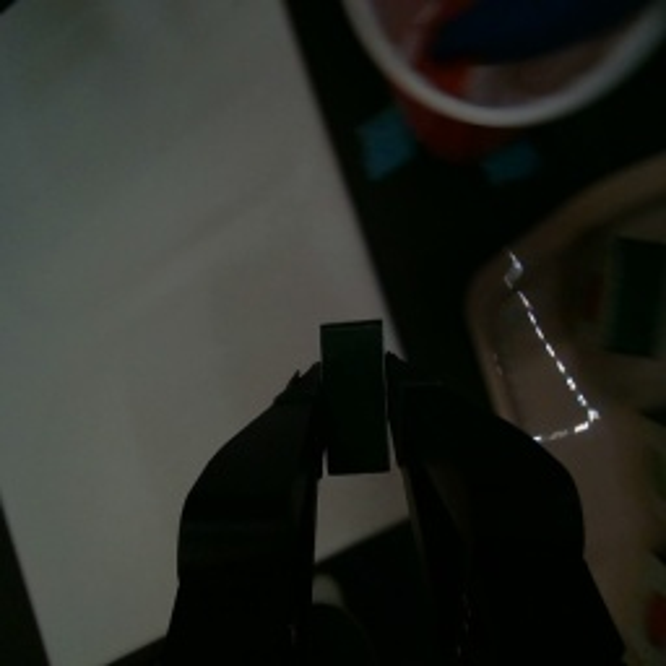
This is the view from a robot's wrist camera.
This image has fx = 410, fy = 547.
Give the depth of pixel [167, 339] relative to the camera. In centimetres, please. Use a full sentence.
Pixel [167, 339] has a depth from the camera of 25.3 cm.
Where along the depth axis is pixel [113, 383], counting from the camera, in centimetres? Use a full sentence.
Relative to the camera, pixel [113, 383] sits at a depth of 25.9 cm.
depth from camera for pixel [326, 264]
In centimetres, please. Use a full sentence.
The z-distance from the camera to pixel [326, 264] is 23.8 cm.
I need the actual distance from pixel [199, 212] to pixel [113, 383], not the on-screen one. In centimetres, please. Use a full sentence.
The straight-line distance between pixel [199, 212] and pixel [113, 383] is 10.0 cm.
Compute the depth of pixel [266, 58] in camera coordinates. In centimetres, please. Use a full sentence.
Pixel [266, 58] has a depth from the camera of 23.8 cm.
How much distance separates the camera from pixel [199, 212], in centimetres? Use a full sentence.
The camera is separated from pixel [199, 212] by 24.7 cm.
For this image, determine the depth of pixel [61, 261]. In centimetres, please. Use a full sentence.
The depth of pixel [61, 261] is 26.1 cm.
